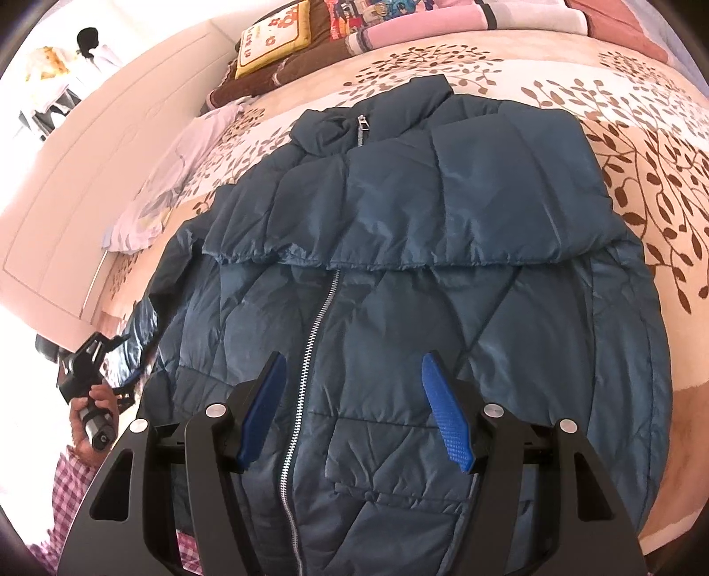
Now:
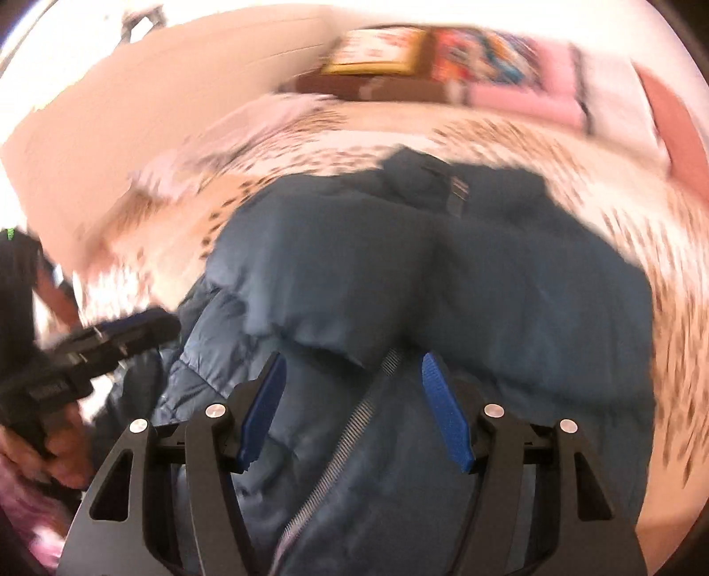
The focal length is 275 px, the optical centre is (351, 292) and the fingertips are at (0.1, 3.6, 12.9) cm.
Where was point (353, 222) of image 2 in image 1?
[265, 193]
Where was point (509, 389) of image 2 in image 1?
[445, 275]
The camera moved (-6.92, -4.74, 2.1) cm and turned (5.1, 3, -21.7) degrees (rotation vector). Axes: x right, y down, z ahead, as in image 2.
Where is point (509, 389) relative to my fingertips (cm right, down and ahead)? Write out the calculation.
Match in image 1: (445, 275)
Lens distortion: too large to triangulate
Depth ≈ 18.4 cm
Right of the camera ≈ 12.7 cm
Down from the camera ≈ 7.8 cm
Offset = (right, down, depth) - fingertips = (12.7, 7.8, 18.4) - (0.1, 3.6, 12.9) = (12.6, 4.2, 5.5) cm
Between the fingers? no
